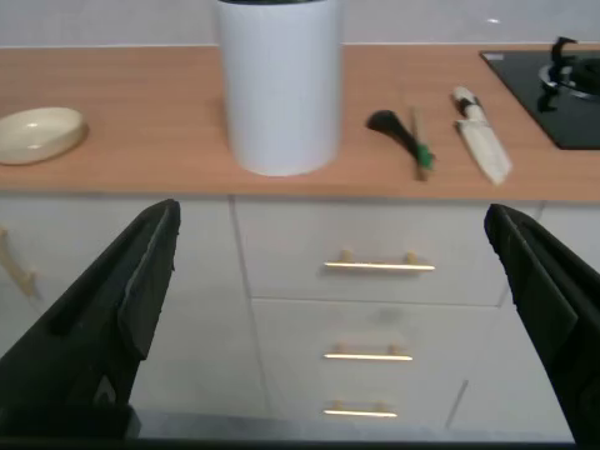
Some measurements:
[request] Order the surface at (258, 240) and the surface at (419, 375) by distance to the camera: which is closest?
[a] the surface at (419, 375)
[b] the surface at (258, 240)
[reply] b
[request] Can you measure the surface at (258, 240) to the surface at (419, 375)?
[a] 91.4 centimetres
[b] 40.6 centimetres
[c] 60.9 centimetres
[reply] b
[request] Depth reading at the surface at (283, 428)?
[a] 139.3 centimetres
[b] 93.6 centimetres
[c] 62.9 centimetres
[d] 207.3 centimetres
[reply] b
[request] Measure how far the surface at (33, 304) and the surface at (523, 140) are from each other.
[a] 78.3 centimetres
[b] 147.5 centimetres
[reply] a
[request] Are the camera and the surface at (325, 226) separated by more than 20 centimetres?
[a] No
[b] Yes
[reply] b
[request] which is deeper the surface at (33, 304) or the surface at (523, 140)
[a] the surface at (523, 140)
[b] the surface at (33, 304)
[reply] b
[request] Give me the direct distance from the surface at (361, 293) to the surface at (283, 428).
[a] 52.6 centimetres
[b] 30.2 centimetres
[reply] a
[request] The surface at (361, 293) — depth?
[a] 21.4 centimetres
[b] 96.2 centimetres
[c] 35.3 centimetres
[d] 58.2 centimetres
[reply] d
